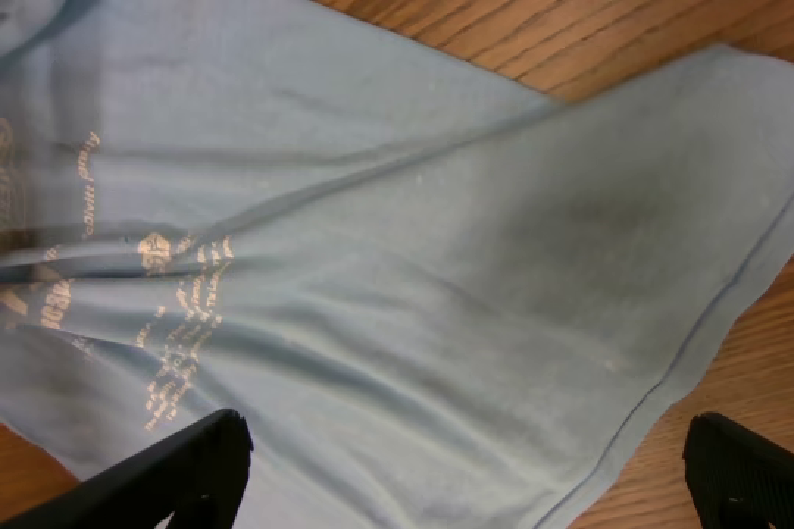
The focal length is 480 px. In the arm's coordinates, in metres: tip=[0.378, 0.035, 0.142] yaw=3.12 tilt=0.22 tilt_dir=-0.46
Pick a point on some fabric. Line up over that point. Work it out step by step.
Fabric: at (397, 256)
Going straight down, the gripper lands at: (529, 236)
Offset right in the image ≈ -0.069 m
Offset up in the image ≈ -0.015 m
Image right, in the arm's axes = (cos(yaw), sin(yaw)) = (cos(3.12), sin(3.12)) = (-1.000, 0.022)
Image up, in the arm's axes = (-sin(yaw), cos(yaw)) = (-0.022, -1.000)
Move = offset right × image right + offset up × image up = -0.069 × (-1.000, 0.022) + (-0.015) × (-0.022, -1.000) = (0.069, 0.013) m
Target = tip + move = (0.378, 0.035) + (0.069, 0.013) = (0.447, 0.048) m
Length of the move = √(0.069² + 0.013²) = 0.070 m
Lined up to begin with (within 0.02 m)? 0.070 ≥ 0.02, so no
